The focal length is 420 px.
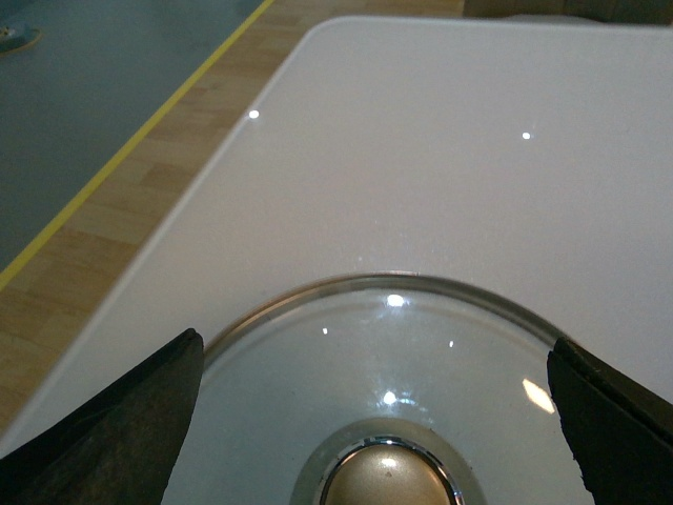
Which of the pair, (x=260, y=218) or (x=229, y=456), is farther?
(x=260, y=218)

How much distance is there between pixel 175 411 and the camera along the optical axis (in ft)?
0.284

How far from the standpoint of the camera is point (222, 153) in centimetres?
35.1

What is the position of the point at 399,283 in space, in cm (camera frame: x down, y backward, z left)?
(1.4, -24.7, -3.7)

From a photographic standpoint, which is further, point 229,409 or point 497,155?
point 497,155

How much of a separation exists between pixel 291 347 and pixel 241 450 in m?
0.057

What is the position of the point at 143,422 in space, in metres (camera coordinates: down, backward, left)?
(0.029, -0.075, 0.034)

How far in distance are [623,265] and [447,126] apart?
0.169m

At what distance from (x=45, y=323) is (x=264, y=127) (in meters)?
1.072

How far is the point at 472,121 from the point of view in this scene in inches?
13.64

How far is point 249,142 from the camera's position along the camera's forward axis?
14.03 inches

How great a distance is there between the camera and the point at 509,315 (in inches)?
8.95

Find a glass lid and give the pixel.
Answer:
(317,368)

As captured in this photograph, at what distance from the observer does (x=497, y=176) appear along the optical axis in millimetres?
304

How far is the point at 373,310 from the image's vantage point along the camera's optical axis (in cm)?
23.9

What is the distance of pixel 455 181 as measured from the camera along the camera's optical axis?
304 mm

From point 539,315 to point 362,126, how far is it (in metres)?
0.211

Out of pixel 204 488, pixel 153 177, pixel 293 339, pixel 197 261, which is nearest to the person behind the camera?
pixel 204 488
